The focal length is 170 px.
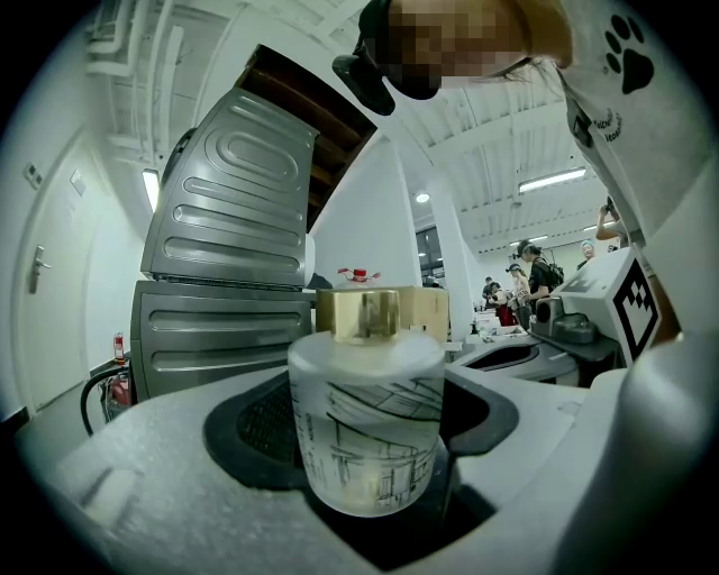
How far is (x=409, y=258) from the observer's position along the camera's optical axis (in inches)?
45.58

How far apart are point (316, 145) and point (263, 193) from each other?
1.225 metres

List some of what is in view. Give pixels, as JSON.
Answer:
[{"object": "frosted glass bottle", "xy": [367, 421]}, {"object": "gold cap", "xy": [357, 313]}]

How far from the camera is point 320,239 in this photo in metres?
1.888

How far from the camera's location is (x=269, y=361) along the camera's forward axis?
41.7 cm

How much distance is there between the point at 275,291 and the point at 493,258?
7082 millimetres

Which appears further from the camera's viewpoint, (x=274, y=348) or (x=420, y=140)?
(x=420, y=140)

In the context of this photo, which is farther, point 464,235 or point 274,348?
point 464,235

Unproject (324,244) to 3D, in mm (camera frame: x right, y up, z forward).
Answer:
(-443, 446, 1836)

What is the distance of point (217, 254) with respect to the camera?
350 mm

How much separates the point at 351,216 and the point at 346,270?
3.049ft

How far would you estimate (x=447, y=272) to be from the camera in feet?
5.750

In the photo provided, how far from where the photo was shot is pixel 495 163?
5.573 ft

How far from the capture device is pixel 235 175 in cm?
38.6

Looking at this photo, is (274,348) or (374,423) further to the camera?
(274,348)

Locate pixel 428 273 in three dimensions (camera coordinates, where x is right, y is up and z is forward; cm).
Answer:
(273.0, 44.5, 685.2)

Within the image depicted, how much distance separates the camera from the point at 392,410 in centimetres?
6.5

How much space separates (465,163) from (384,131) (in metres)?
1.358
